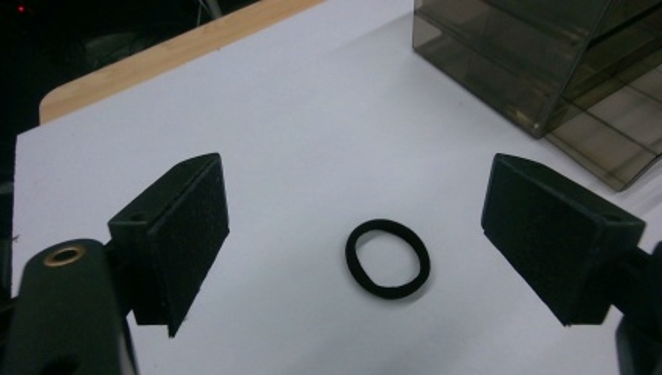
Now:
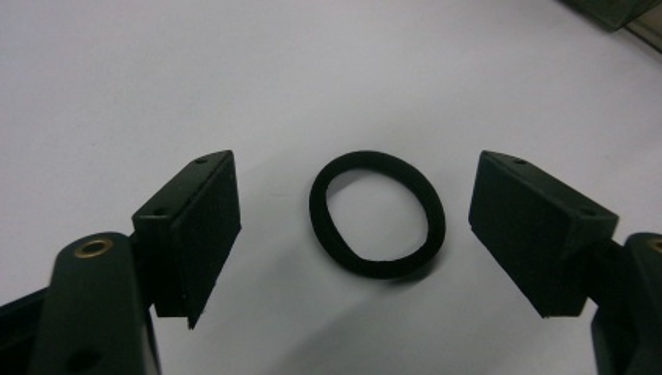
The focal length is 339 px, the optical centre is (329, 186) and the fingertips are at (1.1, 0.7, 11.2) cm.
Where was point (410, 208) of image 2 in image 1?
[408, 255]
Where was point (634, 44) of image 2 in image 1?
[552, 148]
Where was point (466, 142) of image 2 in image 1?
[445, 212]
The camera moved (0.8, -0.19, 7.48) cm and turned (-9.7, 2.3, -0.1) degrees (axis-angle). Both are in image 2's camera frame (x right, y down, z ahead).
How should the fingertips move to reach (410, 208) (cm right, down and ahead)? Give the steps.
Match in image 1: (408, 255)
Lens distortion: small
Corrected for the turn = (408, 255) rotated by (9.7, -2.3, 0.1) degrees = (392, 196)
Disparity in x = 392 - 410 = -18 px
Pixels from centre = 392 - 329 = 63 px
Depth = (focal length × move right - pixels from centre × move ahead) / disparity = (339 × 0.8 - 63 × 7.48) / (-18) = (271.2 - 471.24) / (-18) = -200.04 / (-18) = 11.1 cm
Right of the camera = (x - centre x) × depth / focal length = (410 - 329) × 11.1 / 339 = 2.7 cm
Down from the camera = (y - centre y) × depth / focal length = (208 - 186) × 11.1 / 339 = 0.7 cm
From the fingertips = (right, down, depth) - fingertips = (2.7, 0.7, 11.1) - (1.1, 0.7, 11.2) = (1.6, 0.0, -0.1) cm
Between the fingers? yes
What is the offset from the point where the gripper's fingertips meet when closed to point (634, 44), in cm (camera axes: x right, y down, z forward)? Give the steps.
Match in image 1: (552, 148)
Lens distortion: small
Corrected for the turn = (552, 148) rotated by (9.7, -2.3, 0.1) degrees = (540, 90)
Disparity in x = 540 - 634 = -94 px
Pixels from centre = 540 - 329 = 211 px
Depth = (focal length × move right - pixels from centre × move ahead) / disparity = (339 × 0.8 - 211 × 7.48) / (-94) = (271.2 - 1578.28) / (-94) = -1307.08 / (-94) = 13.9 cm
Right of the camera = (x - centre x) × depth / focal length = (634 - 329) × 13.9 / 339 = 12.5 cm
Down from the camera = (y - centre y) × depth / focal length = (44 - 186) × 13.9 / 339 = -5.8 cm
From the fingertips = (right, down, depth) - fingertips = (12.5, -5.8, 13.9) - (1.1, 0.7, 11.2) = (11.4, -6.5, 2.7) cm
Between the fingers? no
